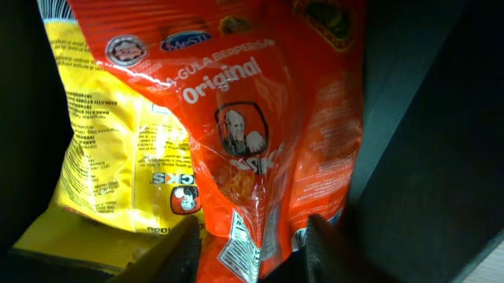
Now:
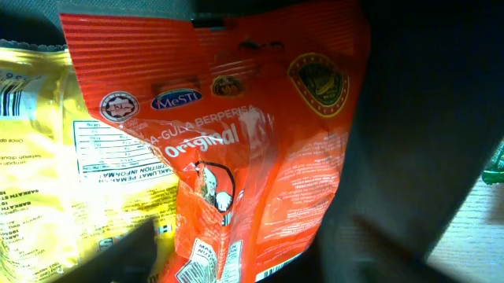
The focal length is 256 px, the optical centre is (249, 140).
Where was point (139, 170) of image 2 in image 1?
hidden
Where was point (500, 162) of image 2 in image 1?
out of view
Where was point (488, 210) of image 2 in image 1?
out of view
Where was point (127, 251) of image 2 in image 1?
on the gripper
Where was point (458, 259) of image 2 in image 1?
out of view
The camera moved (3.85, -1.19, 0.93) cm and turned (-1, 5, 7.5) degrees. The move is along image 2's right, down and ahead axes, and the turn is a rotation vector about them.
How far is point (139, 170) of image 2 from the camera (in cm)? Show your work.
Match in image 1: hidden, so can't triangulate
Depth ≈ 11.9 cm
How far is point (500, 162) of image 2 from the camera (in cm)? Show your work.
Match in image 1: out of view, so can't triangulate
Depth ≈ 15.0 cm
